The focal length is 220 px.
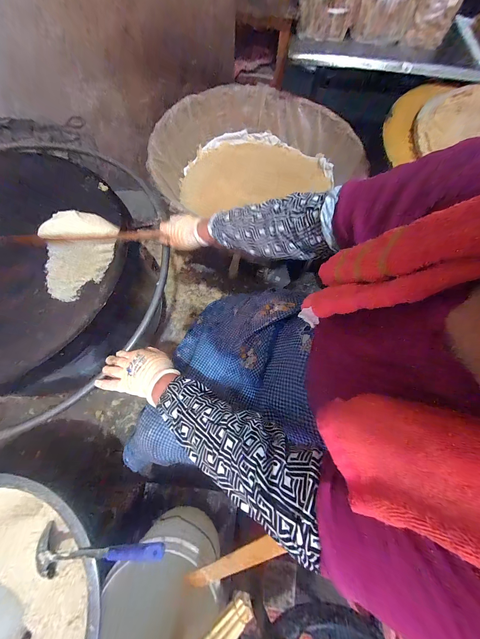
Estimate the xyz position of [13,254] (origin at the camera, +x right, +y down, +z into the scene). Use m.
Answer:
(-0.507, -0.146, 0.501)

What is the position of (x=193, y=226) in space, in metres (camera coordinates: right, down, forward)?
(-0.099, -0.199, 0.479)

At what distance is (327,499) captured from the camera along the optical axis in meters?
0.198

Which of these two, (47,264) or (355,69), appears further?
(355,69)

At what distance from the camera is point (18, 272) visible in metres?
0.496

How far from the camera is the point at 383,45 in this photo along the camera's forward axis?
0.762m

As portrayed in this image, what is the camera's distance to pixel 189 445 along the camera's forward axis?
314 millimetres

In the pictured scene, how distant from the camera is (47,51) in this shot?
812mm

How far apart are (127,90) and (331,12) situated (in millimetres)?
776

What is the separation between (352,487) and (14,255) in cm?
72.9

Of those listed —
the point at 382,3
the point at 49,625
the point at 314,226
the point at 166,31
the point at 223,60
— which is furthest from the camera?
the point at 223,60

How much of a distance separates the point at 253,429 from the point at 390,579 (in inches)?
6.69

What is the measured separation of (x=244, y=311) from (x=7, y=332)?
0.505m

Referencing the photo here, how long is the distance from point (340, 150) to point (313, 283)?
0.610 m

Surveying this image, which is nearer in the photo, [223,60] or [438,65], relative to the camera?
[438,65]

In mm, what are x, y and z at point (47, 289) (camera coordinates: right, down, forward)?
(-419, -66, 488)

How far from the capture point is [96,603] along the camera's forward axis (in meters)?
0.422

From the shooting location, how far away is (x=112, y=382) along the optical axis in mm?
409

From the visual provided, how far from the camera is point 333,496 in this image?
7.73 inches

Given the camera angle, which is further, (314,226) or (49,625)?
(49,625)

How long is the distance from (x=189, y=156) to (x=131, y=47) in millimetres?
366

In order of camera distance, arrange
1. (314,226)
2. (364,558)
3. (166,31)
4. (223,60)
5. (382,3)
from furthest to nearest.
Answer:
1. (223,60)
2. (166,31)
3. (382,3)
4. (314,226)
5. (364,558)

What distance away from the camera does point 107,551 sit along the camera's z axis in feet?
1.403
